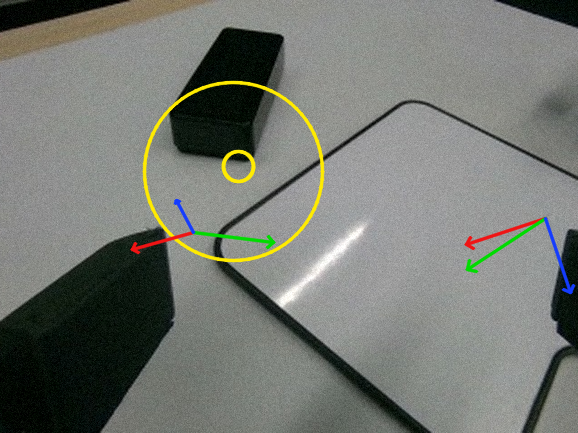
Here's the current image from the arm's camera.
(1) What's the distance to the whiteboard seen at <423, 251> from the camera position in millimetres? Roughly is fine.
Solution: The depth at the whiteboard seen at <423, 251> is 202 millimeters.
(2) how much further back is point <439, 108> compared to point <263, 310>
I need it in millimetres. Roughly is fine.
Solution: The depth of point <439, 108> exceeds that of point <263, 310> by 112 millimeters.
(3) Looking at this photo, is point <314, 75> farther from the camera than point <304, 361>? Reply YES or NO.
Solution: YES
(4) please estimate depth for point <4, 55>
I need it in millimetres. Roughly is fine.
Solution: The picture puts point <4, 55> at a depth of 321 millimeters.
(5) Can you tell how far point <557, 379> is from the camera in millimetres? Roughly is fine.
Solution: Point <557, 379> is at a depth of 159 millimeters.
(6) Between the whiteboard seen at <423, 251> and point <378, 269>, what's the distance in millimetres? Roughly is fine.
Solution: distance from the whiteboard seen at <423, 251> to point <378, 269> is roughly 28 millimeters
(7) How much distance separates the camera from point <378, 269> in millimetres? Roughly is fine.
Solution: The range from the camera to point <378, 269> is 194 millimeters.
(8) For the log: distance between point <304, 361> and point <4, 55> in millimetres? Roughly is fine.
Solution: Point <4, 55> lies at a distance from point <304, 361> of about 329 millimeters.
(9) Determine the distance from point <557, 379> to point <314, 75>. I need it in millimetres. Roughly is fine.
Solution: The distance of point <557, 379> from point <314, 75> is about 268 millimeters.
